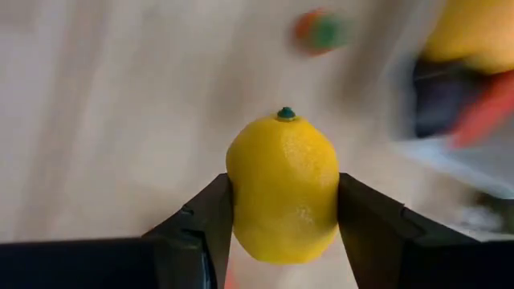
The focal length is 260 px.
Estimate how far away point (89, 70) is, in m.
0.203
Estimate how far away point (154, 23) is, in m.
0.199
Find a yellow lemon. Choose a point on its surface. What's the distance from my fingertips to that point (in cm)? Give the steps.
Where the fingertips would meet: pixel (282, 190), depth ≈ 10.9 cm
Yellow lemon: pixel (280, 189), depth ≈ 8.9 cm
Forward = object depth - fingertip depth = 8.9 - 10.9 = -2.0 cm
Right of the fingertips ≈ -0.3 cm
Down from the fingertips ≈ -0.4 cm
Straight-line distance = sqrt(forward^2 + right^2 + down^2) = sqrt((-2.0)^2 + (-0.3)^2 + (-0.4)^2) = 2.1 cm
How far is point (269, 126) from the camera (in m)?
0.096
